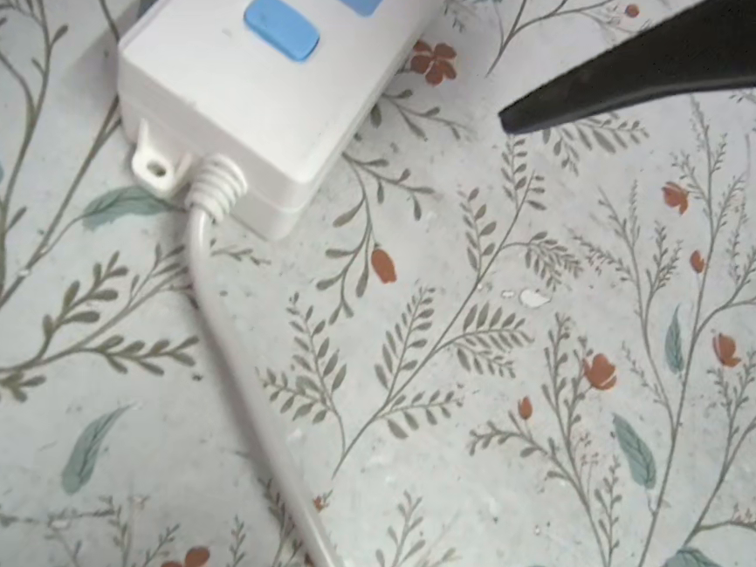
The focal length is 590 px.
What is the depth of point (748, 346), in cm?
21.6
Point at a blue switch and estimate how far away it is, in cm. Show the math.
Position in the image: (276, 19)
Edges: (250, 2), (313, 50)
Apparent size = sqrt((313 - 250)**2 + (50 - 2)**2) = 79 px
Physical size ~ 2.0 cm
Distance = focal length * physical size / apparent size = 590 * 2.0 / 79 = 14.9 cm
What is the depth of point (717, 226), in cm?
22.5
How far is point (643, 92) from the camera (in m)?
0.118
